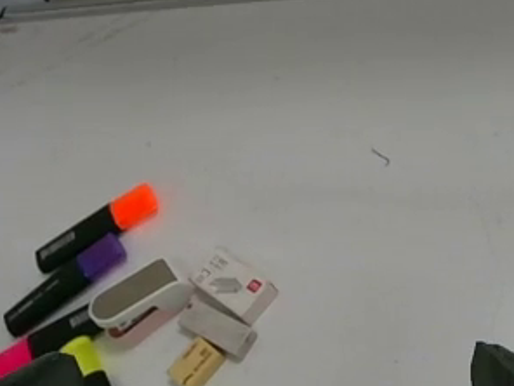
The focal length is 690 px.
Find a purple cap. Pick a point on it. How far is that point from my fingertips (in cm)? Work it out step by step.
Where the fingertips would meet: at (274, 363), depth: about 14.9 cm
Purple cap: at (105, 256), depth: about 50.3 cm
Ahead = object depth - fingertip depth = 50.3 - 14.9 = 35.4 cm
Right of the fingertips: about -13.7 cm
Down from the fingertips: about -3.2 cm
Total distance = sqrt(ahead^2 + right^2 + down^2) = sqrt(35.4^2 + (-13.7)^2 + (-3.2)^2) = 38.1 cm
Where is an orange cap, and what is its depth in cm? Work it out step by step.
Pixel: (134, 207)
Opposite edges: (115, 218), (154, 195)
Size in the image = sqrt((154 - 115)^2 + (218 - 195)^2) = 45 px
True size: about 3.4 cm
Depth = focal length * true size / size in the image = 690 * 3.4 / 45 = 52.1 cm
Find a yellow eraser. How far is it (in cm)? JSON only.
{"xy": [200, 360], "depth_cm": 43.8}
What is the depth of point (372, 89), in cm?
51.2
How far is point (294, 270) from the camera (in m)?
0.461
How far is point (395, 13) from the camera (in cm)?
54.2
